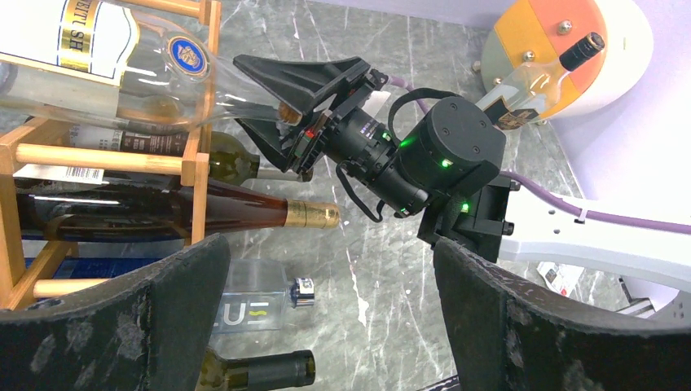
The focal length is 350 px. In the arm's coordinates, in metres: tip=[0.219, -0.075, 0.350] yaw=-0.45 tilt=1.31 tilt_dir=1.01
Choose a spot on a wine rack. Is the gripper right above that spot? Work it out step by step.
Wine rack: at (34, 144)
Where the gripper would land: (246, 299)
Offset right in the picture ≈ -0.168 m
Offset up in the picture ≈ 0.081 m
Picture right, in the arm's axes = (cos(yaw), sin(yaw)) = (cos(-0.45), sin(-0.45)) = (0.900, -0.435)
Picture up, in the arm's axes = (-sin(yaw), cos(yaw)) = (0.435, 0.900)
Move = offset right * picture right + offset up * picture up = -0.168 * (0.900, -0.435) + 0.081 * (0.435, 0.900) = (-0.116, 0.146) m
New position = tip + move = (0.219, -0.075) + (-0.116, 0.146) = (0.103, 0.071) m
Distance to move = sqrt((-0.116)^2 + 0.146^2) = 0.186 m
Lined up (within 0.02 m)? 0.186 >= 0.02, so no
